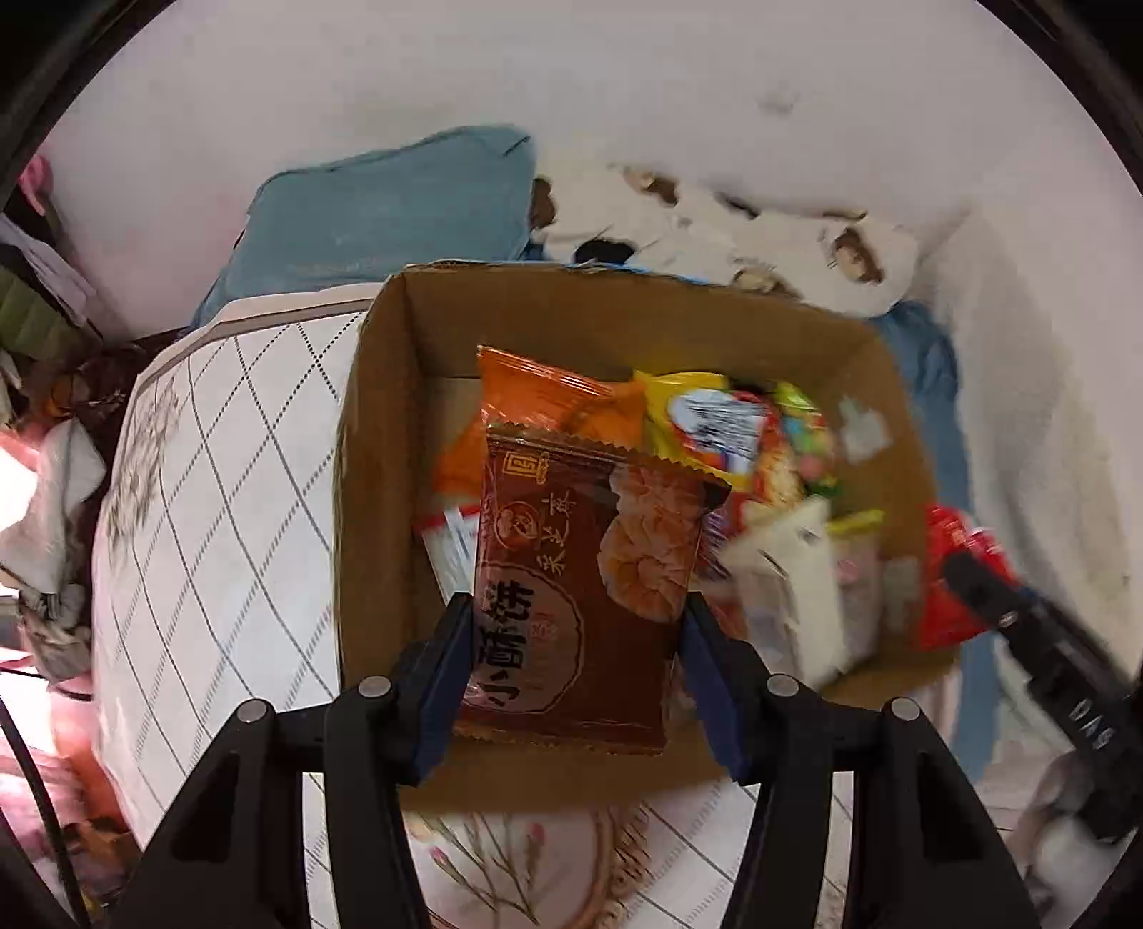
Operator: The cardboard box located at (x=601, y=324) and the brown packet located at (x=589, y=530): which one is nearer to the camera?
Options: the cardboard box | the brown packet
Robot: the brown packet
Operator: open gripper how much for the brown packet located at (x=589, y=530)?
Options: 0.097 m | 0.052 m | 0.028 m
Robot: 0.052 m
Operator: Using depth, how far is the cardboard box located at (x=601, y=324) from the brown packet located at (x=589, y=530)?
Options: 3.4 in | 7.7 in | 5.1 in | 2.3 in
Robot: 7.7 in
